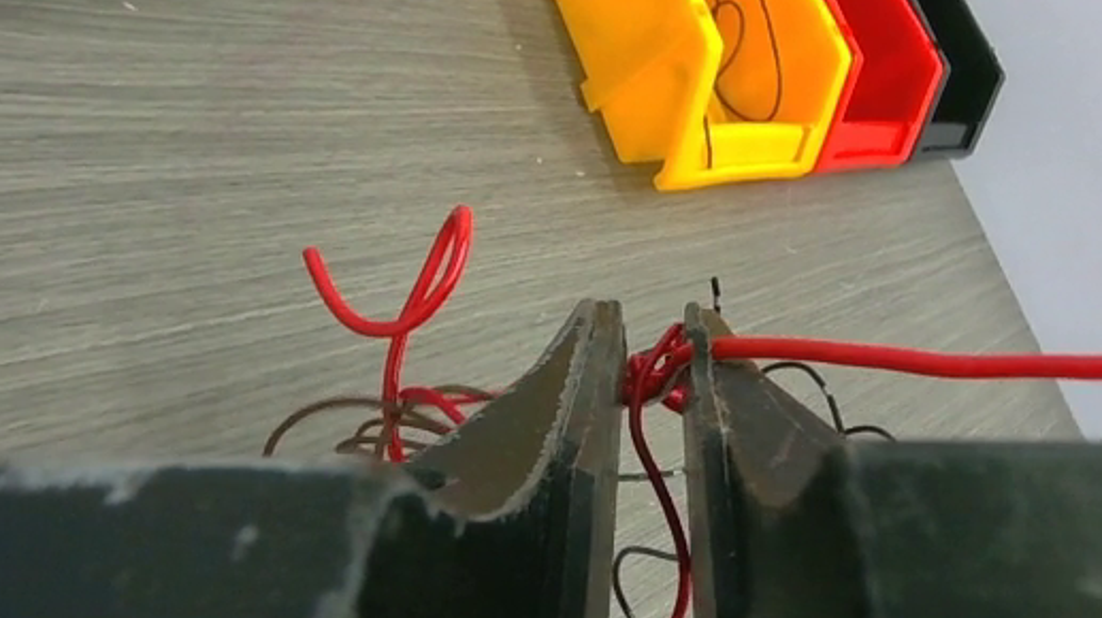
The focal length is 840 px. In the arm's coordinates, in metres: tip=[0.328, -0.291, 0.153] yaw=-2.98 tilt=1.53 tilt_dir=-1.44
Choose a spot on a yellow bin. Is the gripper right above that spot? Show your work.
Yellow bin: pixel (710, 43)
Spot straight below the gripper: (327, 515)
Offset right in the picture ≈ 0.076 m
Offset up in the picture ≈ 0.182 m
Picture right, in the arm's axes = (cos(yaw), sin(yaw)) = (cos(-2.98), sin(-2.98)) = (-0.987, -0.161)
Picture up, in the arm's axes = (-sin(yaw), cos(yaw)) = (0.161, -0.987)
Move = offset right × picture right + offset up × picture up = 0.076 × (-0.987, -0.161) + 0.182 × (0.161, -0.987) = (-0.046, -0.192) m
Target = tip + move = (0.328, -0.291) + (-0.046, -0.192) = (0.282, -0.483) m
Length of the move = √((-0.046)² + (-0.192)²) = 0.197 m
Lined up (within 0.02 m)? 0.197 ≥ 0.02, so no
